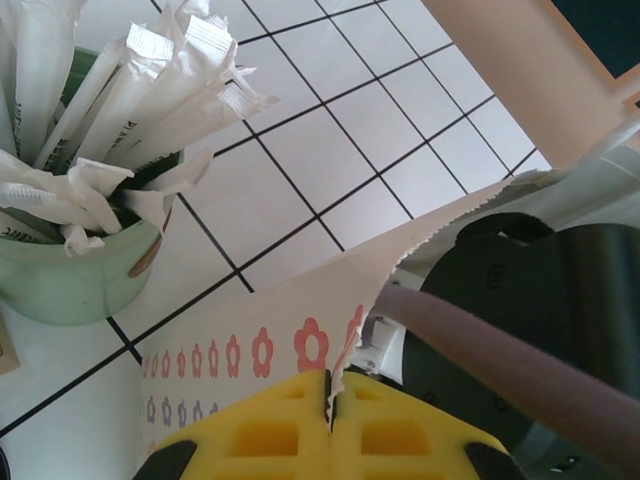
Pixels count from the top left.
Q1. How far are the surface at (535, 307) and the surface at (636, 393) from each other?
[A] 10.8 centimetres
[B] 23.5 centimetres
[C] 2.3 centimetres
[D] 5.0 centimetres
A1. [C]

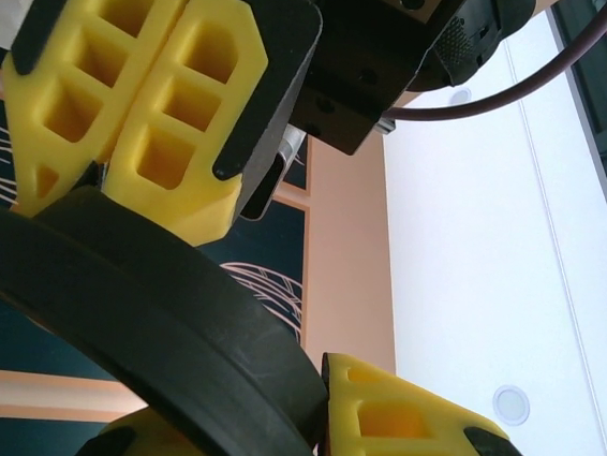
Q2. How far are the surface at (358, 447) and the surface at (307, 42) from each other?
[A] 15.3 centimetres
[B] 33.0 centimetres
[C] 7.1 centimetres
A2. [C]

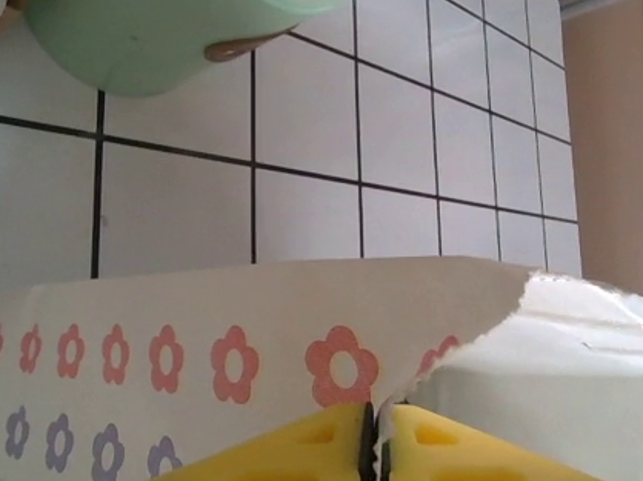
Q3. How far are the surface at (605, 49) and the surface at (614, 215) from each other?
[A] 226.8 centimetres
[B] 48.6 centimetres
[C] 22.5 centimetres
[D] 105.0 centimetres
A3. [C]

